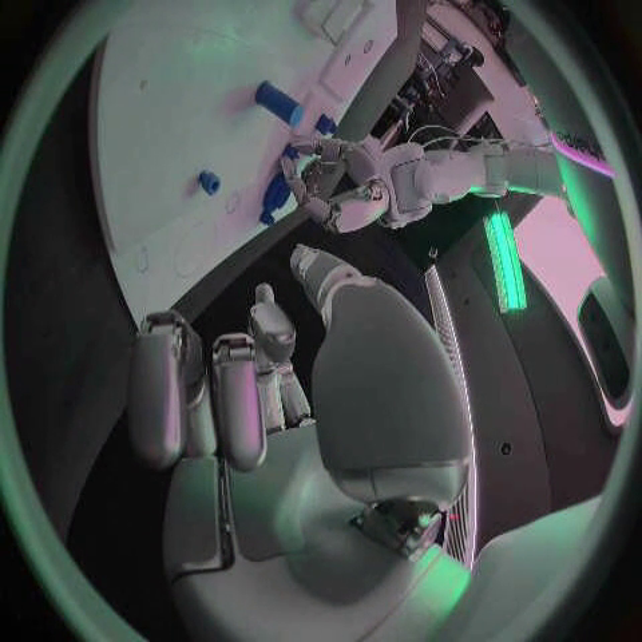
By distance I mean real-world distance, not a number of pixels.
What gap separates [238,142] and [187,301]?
185 millimetres

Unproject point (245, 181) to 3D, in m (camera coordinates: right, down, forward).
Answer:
(-0.085, -0.130, 0.178)

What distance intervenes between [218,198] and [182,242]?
5.2 cm

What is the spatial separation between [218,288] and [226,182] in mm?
191

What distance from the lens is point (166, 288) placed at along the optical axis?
154 millimetres

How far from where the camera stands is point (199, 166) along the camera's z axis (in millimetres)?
107

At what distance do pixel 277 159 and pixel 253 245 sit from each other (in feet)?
0.54

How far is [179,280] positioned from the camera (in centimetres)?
17.2

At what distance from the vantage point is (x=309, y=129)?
0.682ft

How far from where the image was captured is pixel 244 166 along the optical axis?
15.7 cm

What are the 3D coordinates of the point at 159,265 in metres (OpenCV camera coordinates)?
(-0.149, -0.040, 0.128)

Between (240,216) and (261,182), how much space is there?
47 millimetres

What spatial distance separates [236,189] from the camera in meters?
0.17

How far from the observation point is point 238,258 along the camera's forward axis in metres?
0.31

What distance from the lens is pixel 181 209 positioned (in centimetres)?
11.7

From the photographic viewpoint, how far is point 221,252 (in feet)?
0.76

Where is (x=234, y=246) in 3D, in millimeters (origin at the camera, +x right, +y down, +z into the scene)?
(-133, -92, 260)
